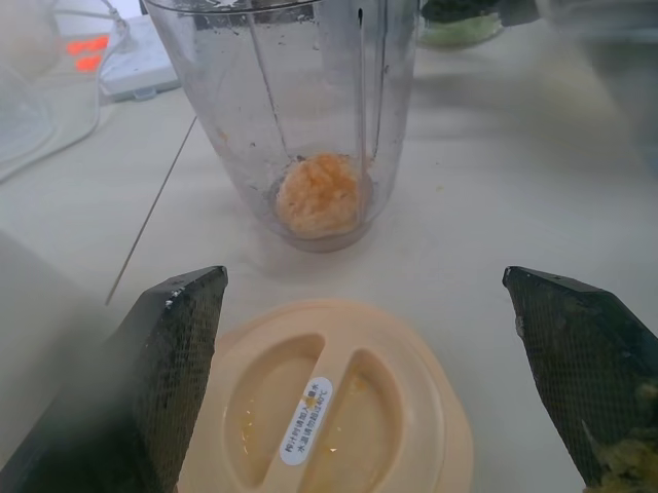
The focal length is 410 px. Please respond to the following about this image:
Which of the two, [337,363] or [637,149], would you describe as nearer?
[337,363]

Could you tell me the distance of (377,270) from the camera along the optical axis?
0.824 feet

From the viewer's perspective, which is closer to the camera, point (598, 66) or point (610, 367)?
point (610, 367)

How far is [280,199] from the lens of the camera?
0.232 m

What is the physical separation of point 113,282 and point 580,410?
274 mm

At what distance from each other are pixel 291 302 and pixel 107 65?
0.392 m

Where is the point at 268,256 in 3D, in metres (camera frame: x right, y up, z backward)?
(-0.037, -0.005, -0.271)

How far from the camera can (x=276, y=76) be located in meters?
0.164

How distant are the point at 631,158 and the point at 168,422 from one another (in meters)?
0.352

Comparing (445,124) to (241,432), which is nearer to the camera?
(241,432)

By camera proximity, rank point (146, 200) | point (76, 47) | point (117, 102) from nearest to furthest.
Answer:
point (146, 200)
point (117, 102)
point (76, 47)

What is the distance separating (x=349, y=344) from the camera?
0.197 meters

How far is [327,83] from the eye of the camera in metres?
0.170

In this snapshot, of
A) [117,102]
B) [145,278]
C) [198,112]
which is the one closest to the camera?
[198,112]

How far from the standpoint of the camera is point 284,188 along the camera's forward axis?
0.224 metres

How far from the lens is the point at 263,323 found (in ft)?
0.696

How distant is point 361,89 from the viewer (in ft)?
0.590

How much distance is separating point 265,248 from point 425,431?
156mm

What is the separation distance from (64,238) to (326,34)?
26.1cm

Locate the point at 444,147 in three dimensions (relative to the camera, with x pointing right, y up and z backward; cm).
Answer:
(9.6, 8.2, -32.7)

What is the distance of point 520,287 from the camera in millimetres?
92

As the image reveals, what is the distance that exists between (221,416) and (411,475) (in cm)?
8.4

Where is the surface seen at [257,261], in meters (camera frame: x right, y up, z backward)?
(-0.044, -0.008, -0.269)
